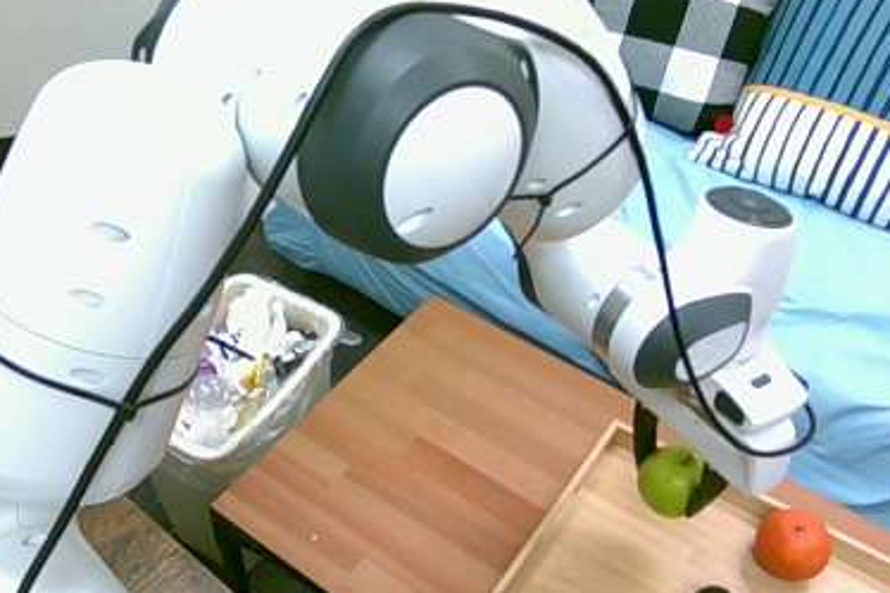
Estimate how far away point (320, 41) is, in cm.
38.0
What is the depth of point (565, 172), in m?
0.508
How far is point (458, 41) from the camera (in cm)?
37.1
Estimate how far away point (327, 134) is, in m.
0.368
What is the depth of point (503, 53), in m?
0.400
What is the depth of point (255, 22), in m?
0.405
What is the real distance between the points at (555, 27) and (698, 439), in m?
0.510
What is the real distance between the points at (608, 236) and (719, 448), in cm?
23.2
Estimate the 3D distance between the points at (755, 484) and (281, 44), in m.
0.602
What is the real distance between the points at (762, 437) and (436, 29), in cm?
54.4
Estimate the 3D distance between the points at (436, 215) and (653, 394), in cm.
56.7
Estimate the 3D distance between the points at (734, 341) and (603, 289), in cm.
10.7
